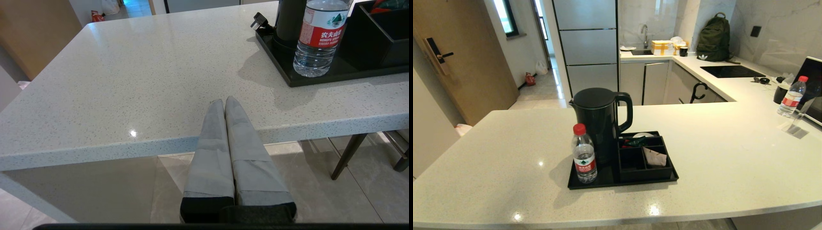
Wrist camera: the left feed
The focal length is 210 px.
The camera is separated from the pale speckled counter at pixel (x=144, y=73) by 47.4 centimeters.
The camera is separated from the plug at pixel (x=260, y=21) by 52.0 centimeters.
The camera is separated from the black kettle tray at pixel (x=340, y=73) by 39.7 centimeters.
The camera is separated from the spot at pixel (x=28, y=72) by 190.4 centimeters.
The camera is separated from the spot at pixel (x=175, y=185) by 124.0 centimeters.
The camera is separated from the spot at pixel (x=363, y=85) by 37.3 centimeters.
